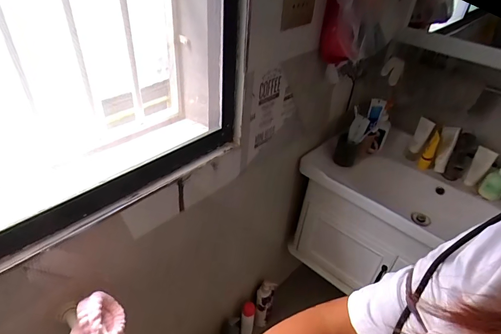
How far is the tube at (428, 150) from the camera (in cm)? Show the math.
Endpoints: (439, 132), (419, 169)
Actual size ≈ 15.3 cm
Apparent size = √((439 - 419)² + (169 - 132)²) = 42 px
Focal length ≈ 330 px
Depth = focal length · actual size / apparent size = 330 · 15.3 / 42 = 120.2 cm
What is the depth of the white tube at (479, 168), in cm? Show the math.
Endpoints: (487, 148), (469, 186)
Actual size ≈ 14.4 cm
Apparent size = √((487 - 469)² + (186 - 148)²) = 42 px
Depth = focal length · actual size / apparent size = 330 · 14.4 / 42 = 113.1 cm
